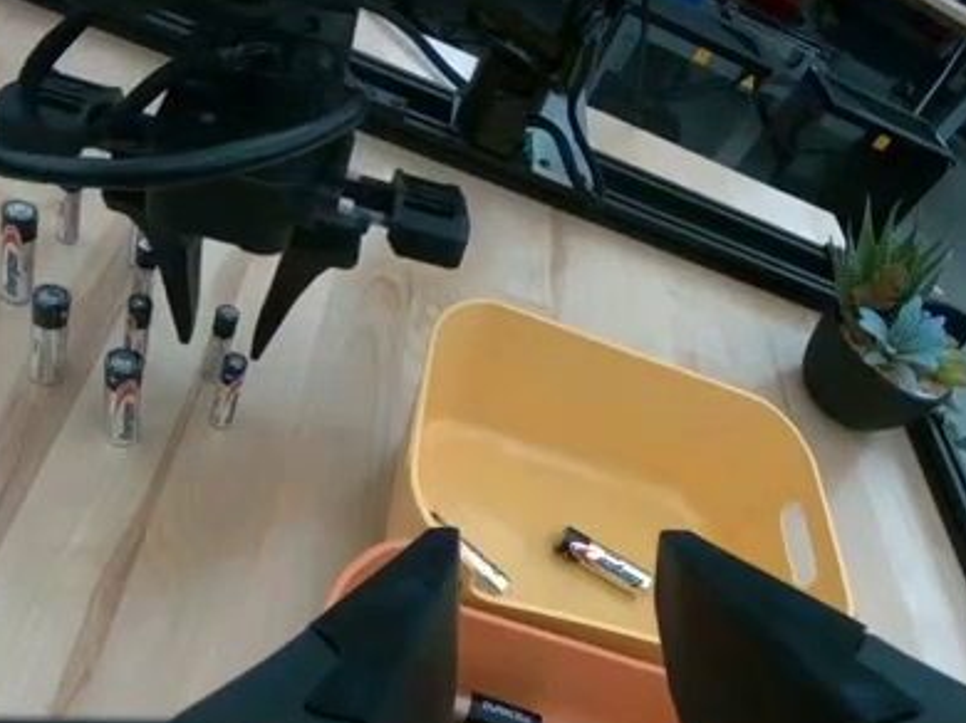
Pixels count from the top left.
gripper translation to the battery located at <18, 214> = left by 0.20m; up by 0.02m; forward by 0.24m
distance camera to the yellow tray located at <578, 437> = 0.43m
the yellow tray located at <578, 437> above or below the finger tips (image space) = above
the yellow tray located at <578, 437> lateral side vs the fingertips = right
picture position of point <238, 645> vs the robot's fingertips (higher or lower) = lower
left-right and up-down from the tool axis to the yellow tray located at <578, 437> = right by 0.04m; down by 0.10m
